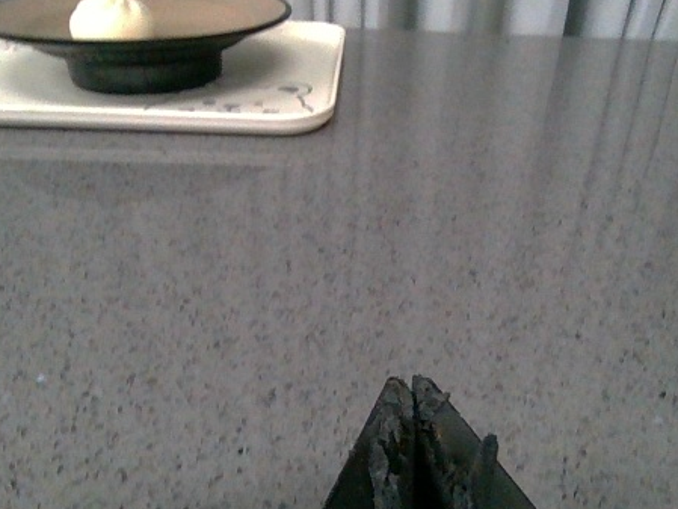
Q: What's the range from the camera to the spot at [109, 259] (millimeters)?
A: 253
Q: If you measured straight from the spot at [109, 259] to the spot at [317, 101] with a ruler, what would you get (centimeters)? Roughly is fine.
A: 21
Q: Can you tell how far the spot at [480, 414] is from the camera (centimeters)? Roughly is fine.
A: 18
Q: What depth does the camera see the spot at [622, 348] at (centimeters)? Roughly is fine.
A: 21
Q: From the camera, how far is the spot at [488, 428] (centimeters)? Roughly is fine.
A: 18
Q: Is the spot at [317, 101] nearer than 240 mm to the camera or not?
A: No
